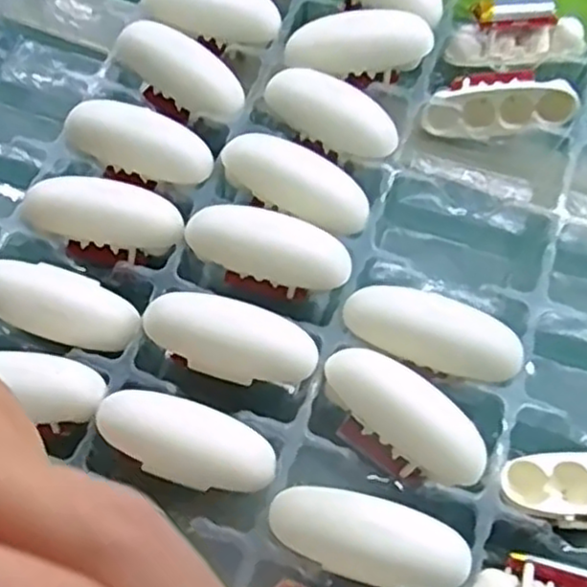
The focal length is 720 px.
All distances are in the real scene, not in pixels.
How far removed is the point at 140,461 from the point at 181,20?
0.223 meters

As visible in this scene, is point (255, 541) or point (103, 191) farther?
point (103, 191)

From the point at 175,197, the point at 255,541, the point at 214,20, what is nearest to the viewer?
the point at 255,541

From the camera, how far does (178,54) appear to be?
0.355m

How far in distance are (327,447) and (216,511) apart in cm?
4.7

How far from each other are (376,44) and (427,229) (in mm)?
90

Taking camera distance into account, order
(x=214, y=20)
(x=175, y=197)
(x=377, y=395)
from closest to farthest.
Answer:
(x=377, y=395)
(x=175, y=197)
(x=214, y=20)

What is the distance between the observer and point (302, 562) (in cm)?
24.5

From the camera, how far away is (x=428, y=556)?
0.791 feet

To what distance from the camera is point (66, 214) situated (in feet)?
0.978

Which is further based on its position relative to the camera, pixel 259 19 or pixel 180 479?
pixel 259 19

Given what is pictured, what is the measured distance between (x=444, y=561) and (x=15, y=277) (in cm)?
19.0

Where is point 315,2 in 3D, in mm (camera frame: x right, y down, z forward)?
(9, -143, 380)

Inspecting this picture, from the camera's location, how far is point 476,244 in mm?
356

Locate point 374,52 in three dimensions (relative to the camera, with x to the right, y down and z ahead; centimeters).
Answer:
(3.6, -11.3, 36.5)

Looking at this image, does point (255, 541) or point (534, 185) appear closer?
point (255, 541)

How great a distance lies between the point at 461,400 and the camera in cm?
31.2

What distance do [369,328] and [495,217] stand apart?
103 mm

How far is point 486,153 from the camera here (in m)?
0.378

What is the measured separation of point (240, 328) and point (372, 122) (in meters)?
0.121

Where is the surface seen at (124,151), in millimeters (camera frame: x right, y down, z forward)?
(-75, -62, 318)

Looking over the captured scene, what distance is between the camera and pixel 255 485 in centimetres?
26.0

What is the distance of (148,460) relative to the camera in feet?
0.830
